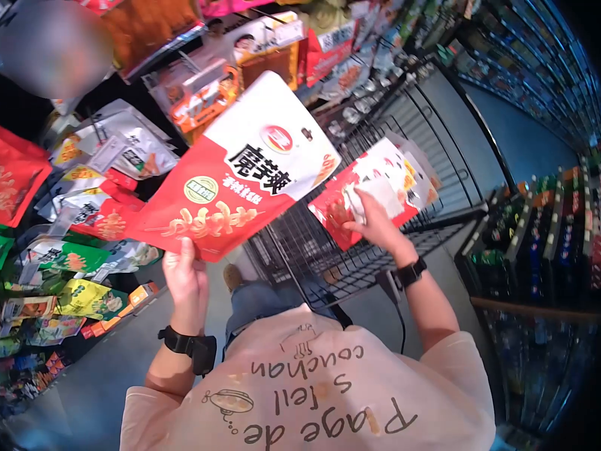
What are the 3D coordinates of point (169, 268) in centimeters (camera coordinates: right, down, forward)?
(-17.9, 6.2, 27.9)

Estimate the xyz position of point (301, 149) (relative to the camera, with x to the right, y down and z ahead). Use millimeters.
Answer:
(2, -85, 248)

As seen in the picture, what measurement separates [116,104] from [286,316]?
21.01 inches

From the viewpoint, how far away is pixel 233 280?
48.40 inches

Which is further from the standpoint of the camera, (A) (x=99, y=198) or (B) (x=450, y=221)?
(B) (x=450, y=221)

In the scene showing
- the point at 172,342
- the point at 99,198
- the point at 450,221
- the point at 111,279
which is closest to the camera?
the point at 172,342

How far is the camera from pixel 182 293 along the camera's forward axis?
0.28 meters

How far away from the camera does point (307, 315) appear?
41.2 cm

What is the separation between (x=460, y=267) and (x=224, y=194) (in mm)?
1693

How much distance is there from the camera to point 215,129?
18.8 cm

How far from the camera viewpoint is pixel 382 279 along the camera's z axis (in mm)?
409

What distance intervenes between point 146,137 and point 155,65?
151 mm

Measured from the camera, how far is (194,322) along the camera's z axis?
0.941 ft

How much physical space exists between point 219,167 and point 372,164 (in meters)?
0.53

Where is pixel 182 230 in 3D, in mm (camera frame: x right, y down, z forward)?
(-150, 8, 267)

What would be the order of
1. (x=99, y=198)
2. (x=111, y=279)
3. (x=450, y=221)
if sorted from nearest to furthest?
(x=99, y=198), (x=450, y=221), (x=111, y=279)

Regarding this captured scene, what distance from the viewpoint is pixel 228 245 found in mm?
341

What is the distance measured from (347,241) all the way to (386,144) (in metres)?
0.31

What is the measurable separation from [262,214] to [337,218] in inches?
14.89

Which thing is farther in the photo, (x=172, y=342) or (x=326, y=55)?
(x=326, y=55)

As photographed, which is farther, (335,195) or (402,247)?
(335,195)

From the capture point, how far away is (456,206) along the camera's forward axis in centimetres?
74.9

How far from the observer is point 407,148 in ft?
2.05
